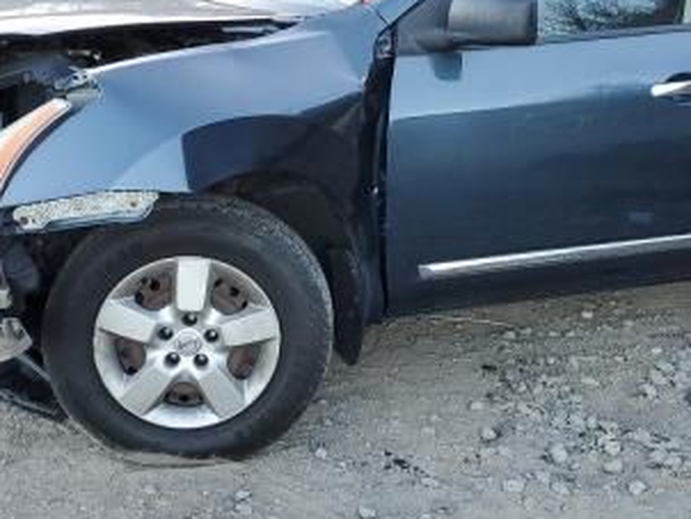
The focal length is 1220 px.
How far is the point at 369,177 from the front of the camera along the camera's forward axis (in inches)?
142

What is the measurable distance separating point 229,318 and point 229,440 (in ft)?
1.19

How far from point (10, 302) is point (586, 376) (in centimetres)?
195

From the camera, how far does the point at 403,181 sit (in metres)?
3.64

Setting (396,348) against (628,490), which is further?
(396,348)

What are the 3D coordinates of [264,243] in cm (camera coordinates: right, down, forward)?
(-23, -5, 350)

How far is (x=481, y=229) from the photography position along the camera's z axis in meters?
3.76

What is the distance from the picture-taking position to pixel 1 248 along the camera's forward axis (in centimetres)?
334

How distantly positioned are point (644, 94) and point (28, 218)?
191 cm

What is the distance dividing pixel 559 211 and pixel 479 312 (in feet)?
3.38

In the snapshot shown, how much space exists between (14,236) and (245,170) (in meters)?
0.63

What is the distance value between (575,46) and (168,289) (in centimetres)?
146

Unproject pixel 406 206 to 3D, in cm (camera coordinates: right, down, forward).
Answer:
(18, -16, 367)

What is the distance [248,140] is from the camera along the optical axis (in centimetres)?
344

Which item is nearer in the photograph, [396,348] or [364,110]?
[364,110]

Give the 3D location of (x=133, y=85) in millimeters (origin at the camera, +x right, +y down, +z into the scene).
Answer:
(-575, -477, 3403)

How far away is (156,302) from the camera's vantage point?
3512 mm

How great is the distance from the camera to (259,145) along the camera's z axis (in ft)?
11.3

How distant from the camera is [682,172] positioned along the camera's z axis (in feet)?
13.0

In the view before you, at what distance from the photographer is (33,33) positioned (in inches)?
146
